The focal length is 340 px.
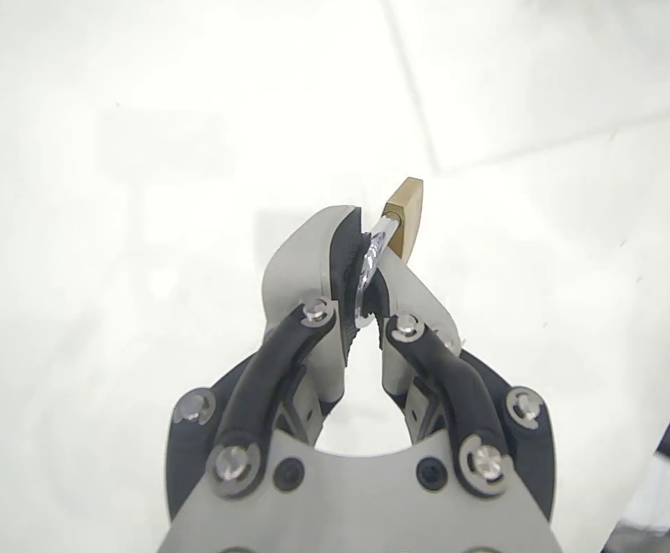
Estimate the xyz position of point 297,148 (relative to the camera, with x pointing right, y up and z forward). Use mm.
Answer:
(-22, 74, 193)

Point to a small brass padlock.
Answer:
(405, 220)

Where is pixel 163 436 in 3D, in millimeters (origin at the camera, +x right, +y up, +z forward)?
(-96, -90, 205)

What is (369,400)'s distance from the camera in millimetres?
212

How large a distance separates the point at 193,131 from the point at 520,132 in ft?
0.66

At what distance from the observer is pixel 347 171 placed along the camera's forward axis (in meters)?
0.20

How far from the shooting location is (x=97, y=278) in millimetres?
195

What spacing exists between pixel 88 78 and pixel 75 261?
0.333 feet

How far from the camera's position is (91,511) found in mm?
207

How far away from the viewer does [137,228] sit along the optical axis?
19.3 cm

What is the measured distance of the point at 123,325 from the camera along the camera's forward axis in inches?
7.81

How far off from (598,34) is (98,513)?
1.444 ft

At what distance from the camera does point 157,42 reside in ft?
0.60

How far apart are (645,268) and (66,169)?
377mm

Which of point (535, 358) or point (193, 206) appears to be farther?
point (535, 358)

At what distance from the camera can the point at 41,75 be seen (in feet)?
0.59

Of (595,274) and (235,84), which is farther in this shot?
(595,274)
